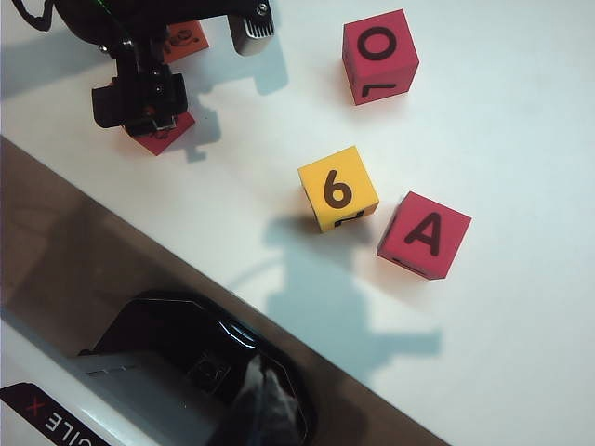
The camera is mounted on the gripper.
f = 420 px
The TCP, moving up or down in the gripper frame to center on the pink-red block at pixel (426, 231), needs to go 9 centimetres down.
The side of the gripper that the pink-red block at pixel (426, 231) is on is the right.
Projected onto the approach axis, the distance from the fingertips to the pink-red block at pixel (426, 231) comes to 21 centimetres.
